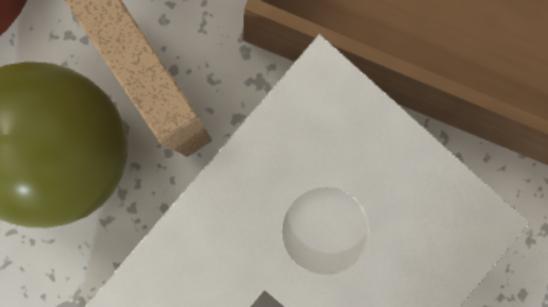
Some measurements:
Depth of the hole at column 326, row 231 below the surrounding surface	0.004 metres
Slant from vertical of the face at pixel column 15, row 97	64 degrees
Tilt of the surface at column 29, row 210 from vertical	39 degrees
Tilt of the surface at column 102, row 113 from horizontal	66 degrees
